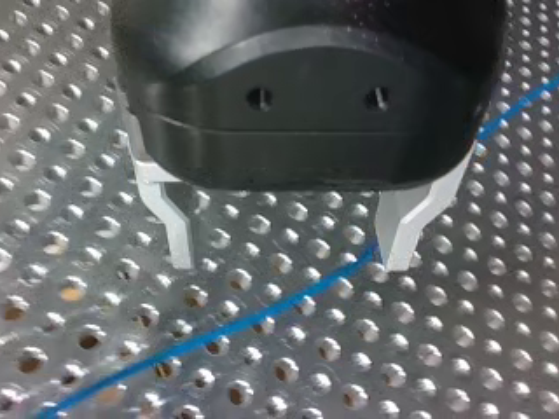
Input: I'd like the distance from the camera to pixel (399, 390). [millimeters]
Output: ~208 mm
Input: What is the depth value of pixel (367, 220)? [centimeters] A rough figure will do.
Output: ~25 cm
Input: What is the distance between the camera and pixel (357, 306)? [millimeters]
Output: ~221 mm
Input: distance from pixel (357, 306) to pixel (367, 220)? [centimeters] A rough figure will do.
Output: ~4 cm
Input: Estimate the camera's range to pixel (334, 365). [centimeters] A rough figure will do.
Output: ~20 cm
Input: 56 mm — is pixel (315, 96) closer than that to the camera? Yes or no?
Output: no
